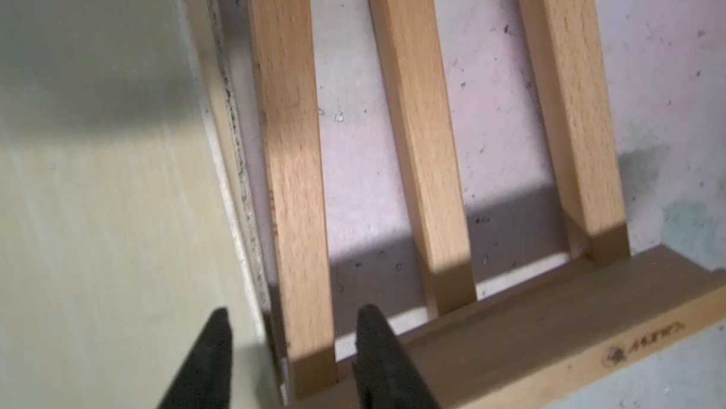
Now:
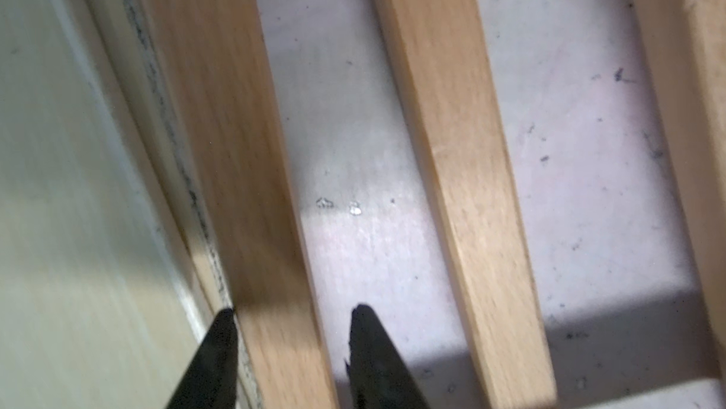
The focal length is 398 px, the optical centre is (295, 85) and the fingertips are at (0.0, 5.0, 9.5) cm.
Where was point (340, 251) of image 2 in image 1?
[327, 151]
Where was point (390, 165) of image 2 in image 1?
[365, 84]
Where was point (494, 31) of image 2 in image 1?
out of view
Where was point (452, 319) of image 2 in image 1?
[402, 207]
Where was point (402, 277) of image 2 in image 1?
[369, 173]
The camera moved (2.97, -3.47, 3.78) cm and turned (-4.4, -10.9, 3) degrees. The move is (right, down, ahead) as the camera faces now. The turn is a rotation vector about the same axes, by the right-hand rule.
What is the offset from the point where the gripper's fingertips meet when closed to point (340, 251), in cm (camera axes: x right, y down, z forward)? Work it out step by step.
Same point in image 1: (327, 151)
Lens distortion: small
Without the rotation = (327, 151) rotated by (4.4, 10.9, -3) degrees = (407, 118)
Disparity in y = 118 − 251 = -133 px
Pixels from centre = 118 − 85 = 33 px
Depth = (focal length × move down − pixels from centre × move ahead) ÷ disparity = (398 × (-3.47) − 33 × 3.78) ÷ (-133) = (-1381.06 − 124.74) ÷ (-133) = -1505.8 ÷ (-133) = 11.3 cm
Right of the camera ≈ 1.3 cm
Down from the camera ≈ 4.4 cm
From the fingertips = (right, down, depth) − fingertips = (1.3, 4.4, 11.3) − (0.0, 5.0, 9.5) = (1.3, -0.6, 1.8) cm
If I closed now, would that point be between the fingertips? no
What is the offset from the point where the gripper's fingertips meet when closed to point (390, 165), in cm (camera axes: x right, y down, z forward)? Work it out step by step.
Same point in image 1: (365, 84)
Lens distortion: small
Without the rotation = (365, 84) rotated by (4.4, 10.9, -3) degrees = (446, 46)
Disparity in y = 46 − 165 = -119 px
Pixels from centre = 46 − 85 = -39 px
Depth = (focal length × move down − pixels from centre × move ahead) ÷ disparity = (398 × (-3.47) − (-39) × 3.78) ÷ (-119) = (-1381.06 − (-147.42)) ÷ (-119) = -1233.64 ÷ (-119) = 10.4 cm
Right of the camera ≈ 2.5 cm
Down from the camera ≈ 1.9 cm
From the fingertips = (right, down, depth) − fingertips = (2.5, 1.9, 10.4) − (0.0, 5.0, 9.5) = (2.5, -3.1, 0.9) cm
If I closed now, would that point be between the fingertips? no
